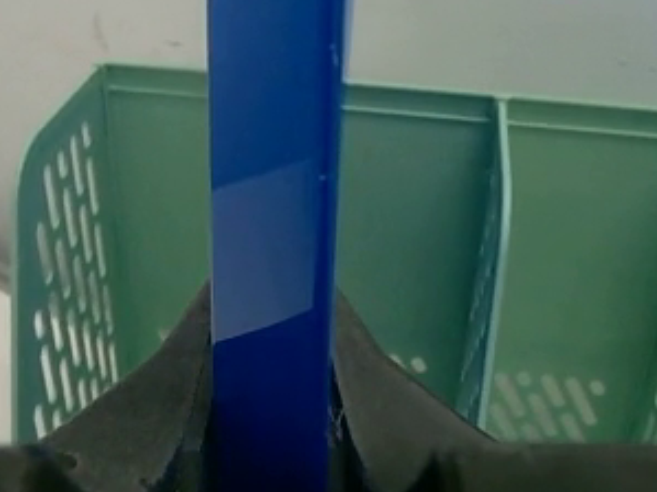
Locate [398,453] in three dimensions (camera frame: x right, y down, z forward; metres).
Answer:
(0.006, 0.019, 0.080)

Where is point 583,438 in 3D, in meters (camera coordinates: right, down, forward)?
(0.115, 0.087, 0.408)

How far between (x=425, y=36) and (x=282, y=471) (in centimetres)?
37.7

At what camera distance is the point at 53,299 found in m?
0.30

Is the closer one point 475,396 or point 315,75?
point 315,75

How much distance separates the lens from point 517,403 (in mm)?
401

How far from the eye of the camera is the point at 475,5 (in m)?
0.42

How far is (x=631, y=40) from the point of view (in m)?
0.40

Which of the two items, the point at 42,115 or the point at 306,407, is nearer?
the point at 306,407

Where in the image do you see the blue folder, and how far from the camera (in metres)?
(280, 29), 0.072 metres

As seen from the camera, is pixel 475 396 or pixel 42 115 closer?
pixel 475 396

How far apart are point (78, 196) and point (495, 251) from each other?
0.497 ft

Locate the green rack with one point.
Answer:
(596, 251)

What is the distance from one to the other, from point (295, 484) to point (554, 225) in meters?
0.27

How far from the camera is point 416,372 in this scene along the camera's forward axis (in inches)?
15.18

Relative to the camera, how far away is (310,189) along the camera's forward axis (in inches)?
3.13

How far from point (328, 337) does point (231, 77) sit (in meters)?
0.03

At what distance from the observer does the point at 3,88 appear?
0.63 m

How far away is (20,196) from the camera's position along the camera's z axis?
272 millimetres
